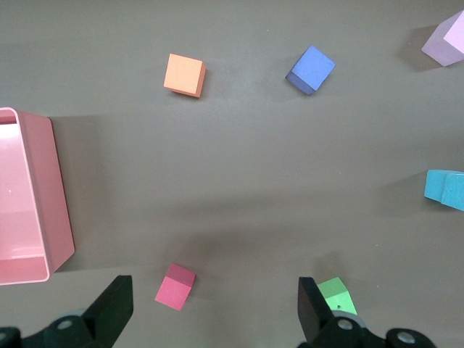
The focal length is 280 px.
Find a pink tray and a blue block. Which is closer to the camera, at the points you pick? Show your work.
Pink tray: pixel (36, 257), depth ≈ 61.7 cm
Blue block: pixel (453, 191), depth ≈ 51.8 cm
Compare the depths: 51.8 < 61.7
Closer: blue block
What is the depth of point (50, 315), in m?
0.647
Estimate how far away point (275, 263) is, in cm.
62.5
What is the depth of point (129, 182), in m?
0.598
